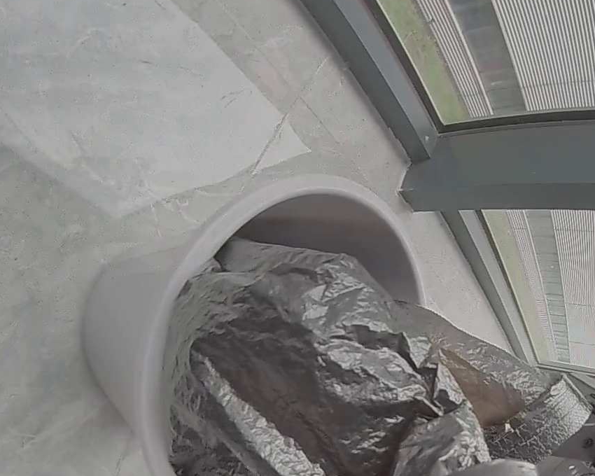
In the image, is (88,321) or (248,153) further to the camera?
(248,153)

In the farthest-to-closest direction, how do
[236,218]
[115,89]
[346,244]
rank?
[115,89]
[346,244]
[236,218]

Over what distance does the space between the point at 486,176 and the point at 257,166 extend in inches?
12.49

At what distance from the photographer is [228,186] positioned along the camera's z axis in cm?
44.2

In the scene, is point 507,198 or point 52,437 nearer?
point 52,437

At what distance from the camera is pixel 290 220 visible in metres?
0.24

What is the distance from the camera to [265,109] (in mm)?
482

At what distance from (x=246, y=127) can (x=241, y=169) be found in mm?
55

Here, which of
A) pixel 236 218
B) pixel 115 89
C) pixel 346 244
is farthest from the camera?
pixel 115 89

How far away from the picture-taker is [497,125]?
1.753ft

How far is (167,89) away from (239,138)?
0.334ft

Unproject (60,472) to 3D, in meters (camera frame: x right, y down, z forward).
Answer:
(-0.244, 0.205, 0.282)

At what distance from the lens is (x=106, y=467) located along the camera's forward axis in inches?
12.27

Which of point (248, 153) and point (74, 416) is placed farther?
point (248, 153)

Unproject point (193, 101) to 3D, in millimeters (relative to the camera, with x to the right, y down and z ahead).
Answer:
(-117, -153, 412)

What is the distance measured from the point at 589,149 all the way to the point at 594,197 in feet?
0.23

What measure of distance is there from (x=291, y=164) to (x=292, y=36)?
188 mm

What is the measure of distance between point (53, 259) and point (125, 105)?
6.32 inches

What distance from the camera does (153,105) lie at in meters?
0.38

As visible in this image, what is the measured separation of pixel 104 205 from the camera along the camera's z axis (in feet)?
1.14

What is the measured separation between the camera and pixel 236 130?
45.2 centimetres

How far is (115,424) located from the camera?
0.33m

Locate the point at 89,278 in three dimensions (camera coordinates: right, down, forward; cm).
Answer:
(-19.8, 2.9, 33.3)
